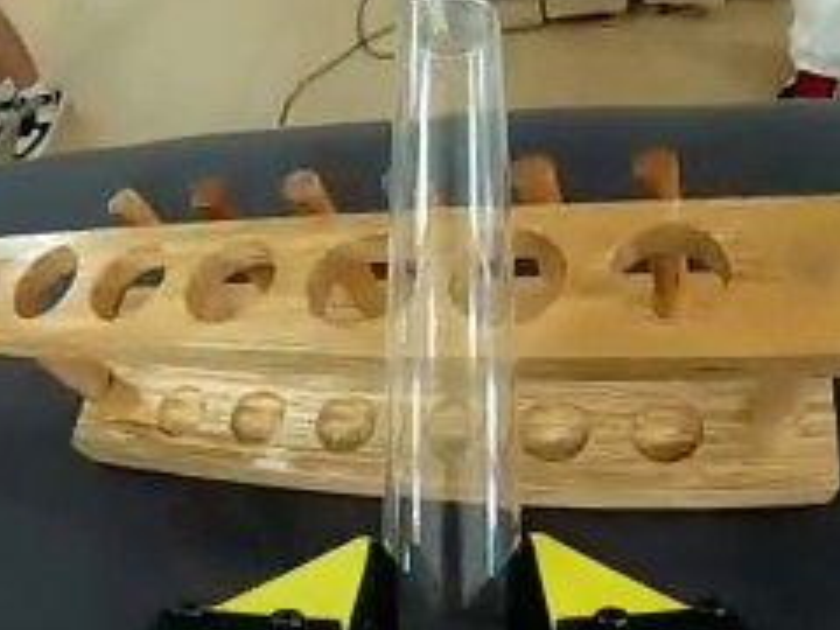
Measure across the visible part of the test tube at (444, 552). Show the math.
Physical size: about 1.8 cm
Endpoints: (386, 553), (512, 552)
Size in the image = sqrt((512 - 386)^2 + (553 - 552)^2) = 126 px
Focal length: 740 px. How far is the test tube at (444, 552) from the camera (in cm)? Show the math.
Depth = focal length * physical size / size in the image = 740 * 1.8 / 126 = 10.6 cm
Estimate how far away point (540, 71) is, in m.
1.448
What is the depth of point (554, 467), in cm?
18.7
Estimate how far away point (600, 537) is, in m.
0.186
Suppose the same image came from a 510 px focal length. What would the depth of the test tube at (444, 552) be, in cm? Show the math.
Depth = focal length * physical size / size in the image = 510 * 1.8 / 126 = 7.3 cm
